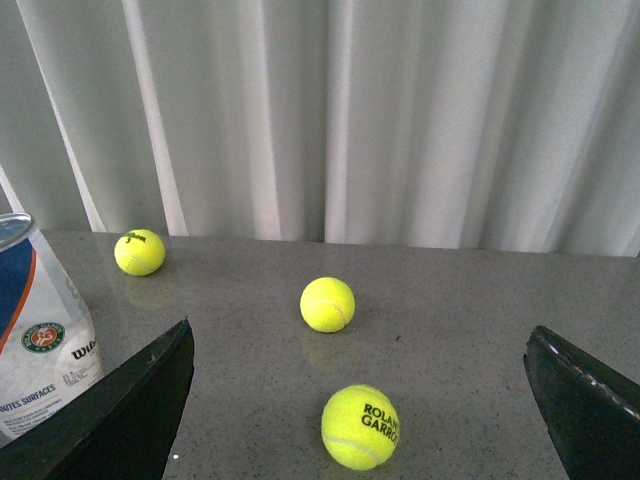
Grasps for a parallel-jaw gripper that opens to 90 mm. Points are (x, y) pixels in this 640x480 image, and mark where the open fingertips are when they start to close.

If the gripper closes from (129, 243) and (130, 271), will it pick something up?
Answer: Yes

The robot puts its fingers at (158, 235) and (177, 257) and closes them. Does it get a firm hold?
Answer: No

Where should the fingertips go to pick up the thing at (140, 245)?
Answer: [[108, 257], [170, 250]]

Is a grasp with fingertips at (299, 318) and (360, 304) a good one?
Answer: Yes

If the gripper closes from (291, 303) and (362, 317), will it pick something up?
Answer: Yes

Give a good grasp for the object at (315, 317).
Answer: [[292, 309], [361, 300]]

